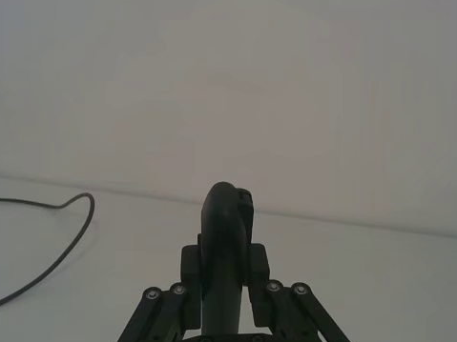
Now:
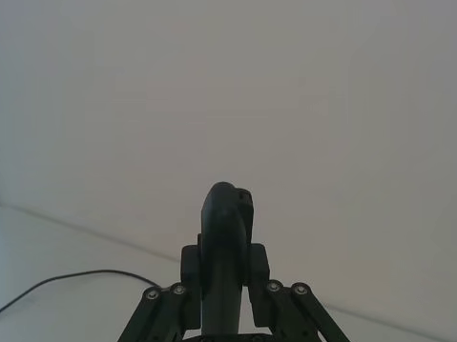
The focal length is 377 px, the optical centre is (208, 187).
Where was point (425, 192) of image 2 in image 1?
[332, 68]
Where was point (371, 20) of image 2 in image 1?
out of view
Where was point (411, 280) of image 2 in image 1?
[320, 166]
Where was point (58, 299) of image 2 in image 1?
out of view
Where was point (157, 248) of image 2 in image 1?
[47, 174]
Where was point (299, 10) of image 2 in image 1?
out of view
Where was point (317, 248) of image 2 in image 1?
[227, 145]
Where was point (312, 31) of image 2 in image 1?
out of view
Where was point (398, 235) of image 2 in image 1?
[307, 119]
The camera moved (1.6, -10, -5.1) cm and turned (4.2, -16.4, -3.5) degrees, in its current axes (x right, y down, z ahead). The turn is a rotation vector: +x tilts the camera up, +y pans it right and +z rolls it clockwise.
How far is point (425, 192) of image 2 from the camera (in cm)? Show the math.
In image 1: (332, 68)
Lens distortion: small
Without the rotation = (332, 68) rotated by (-4.2, 16.4, 3.5) degrees = (471, 94)
Disparity in y = 94 - 192 = -98 px
Pixels from centre = 94 - 187 = -93 px
Depth = (focal length * move down - pixels from centre * move ahead) / disparity = (377 * (-10) - (-93) * (-5.1)) / (-98) = (-3770 - 474.3) / (-98) = -4244.3 / (-98) = 43.3 cm
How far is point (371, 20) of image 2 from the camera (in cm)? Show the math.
In image 1: out of view, so can't triangulate
Depth by eye: about 39.6 cm
